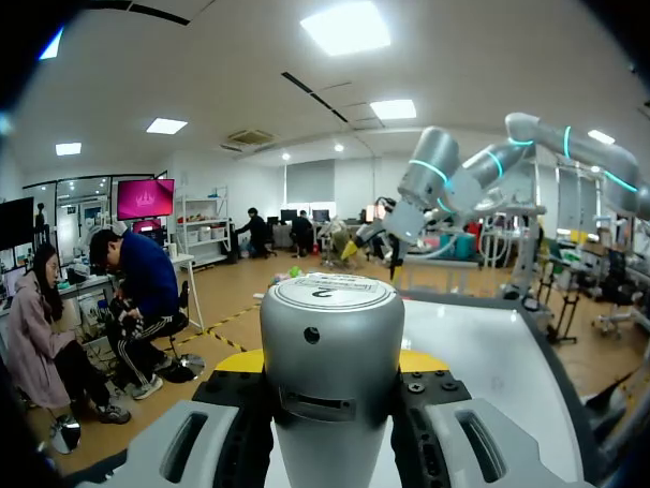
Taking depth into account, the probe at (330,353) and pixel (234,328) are 2245 mm apart.
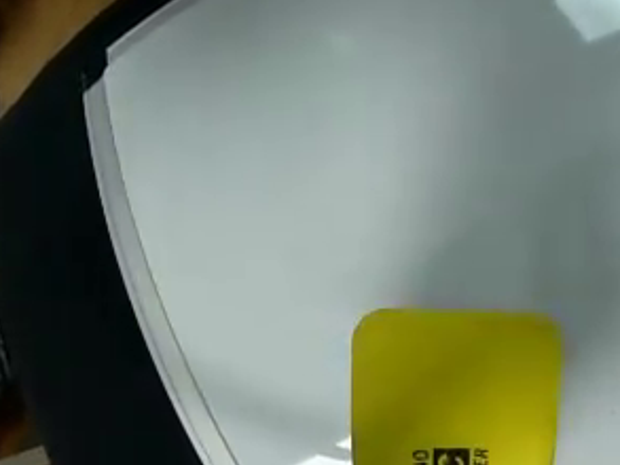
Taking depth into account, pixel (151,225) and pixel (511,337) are 184 mm apart.
